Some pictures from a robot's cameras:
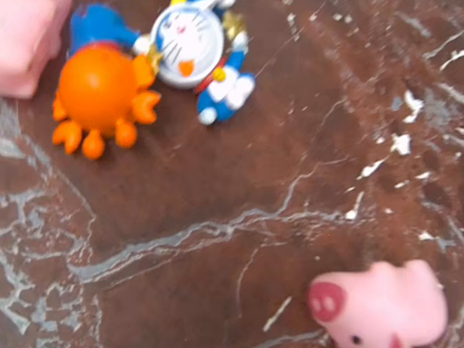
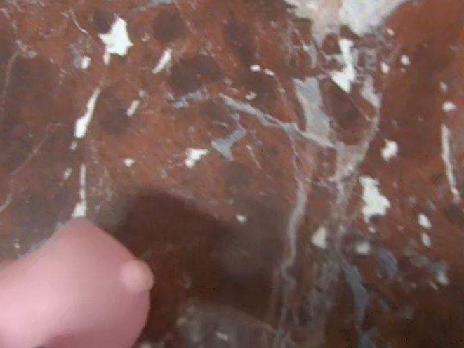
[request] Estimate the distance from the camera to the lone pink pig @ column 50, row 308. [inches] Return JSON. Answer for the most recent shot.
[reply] {"result_in": 4.1}
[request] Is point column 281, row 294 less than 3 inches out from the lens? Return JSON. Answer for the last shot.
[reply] {"result": false}
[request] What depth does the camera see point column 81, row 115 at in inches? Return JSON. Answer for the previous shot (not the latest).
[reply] {"result_in": 5.5}
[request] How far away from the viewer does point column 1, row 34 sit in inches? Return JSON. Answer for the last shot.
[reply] {"result_in": 5.8}
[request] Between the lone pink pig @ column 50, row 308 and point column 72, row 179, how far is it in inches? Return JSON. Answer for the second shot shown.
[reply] {"result_in": 1.6}
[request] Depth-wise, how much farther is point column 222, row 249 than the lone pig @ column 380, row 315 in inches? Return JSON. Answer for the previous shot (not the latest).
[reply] {"result_in": 0.8}
